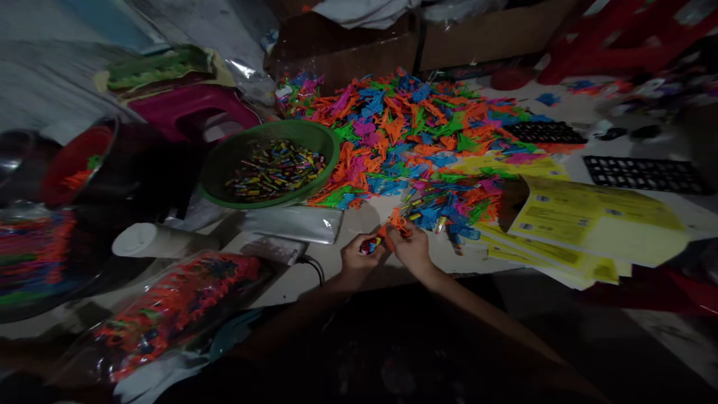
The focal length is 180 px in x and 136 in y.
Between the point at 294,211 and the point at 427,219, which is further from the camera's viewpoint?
the point at 294,211

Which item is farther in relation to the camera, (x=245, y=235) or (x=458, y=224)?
(x=245, y=235)

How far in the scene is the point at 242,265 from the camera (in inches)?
13.26

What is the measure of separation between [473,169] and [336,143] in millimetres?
378

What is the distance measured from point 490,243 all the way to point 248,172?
0.642 metres

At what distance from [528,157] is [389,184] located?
37.8 cm

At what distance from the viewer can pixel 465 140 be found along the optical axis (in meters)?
0.496

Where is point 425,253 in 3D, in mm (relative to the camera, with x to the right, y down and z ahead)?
(115, 105, 273)

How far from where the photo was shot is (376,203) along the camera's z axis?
1.557 feet

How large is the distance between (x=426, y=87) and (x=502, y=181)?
634 mm

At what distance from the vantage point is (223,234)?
0.484 metres

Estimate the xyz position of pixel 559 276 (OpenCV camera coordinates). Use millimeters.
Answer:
(406, 191, 345)

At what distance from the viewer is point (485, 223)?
1.323ft

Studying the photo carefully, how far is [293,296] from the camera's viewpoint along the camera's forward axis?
38.6 centimetres

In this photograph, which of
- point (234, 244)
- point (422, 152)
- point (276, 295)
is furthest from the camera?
point (422, 152)

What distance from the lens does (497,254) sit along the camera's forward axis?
1.218 ft

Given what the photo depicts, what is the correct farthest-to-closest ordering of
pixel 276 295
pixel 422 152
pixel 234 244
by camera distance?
pixel 422 152, pixel 234 244, pixel 276 295

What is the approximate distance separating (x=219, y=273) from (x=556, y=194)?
2.233ft

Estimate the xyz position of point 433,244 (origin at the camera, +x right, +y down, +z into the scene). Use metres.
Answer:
(0.186, 0.129, 0.404)

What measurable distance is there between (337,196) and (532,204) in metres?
0.425

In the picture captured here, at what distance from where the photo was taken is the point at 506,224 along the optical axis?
39.7 cm

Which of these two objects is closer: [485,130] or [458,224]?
[458,224]

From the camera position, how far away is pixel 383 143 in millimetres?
482
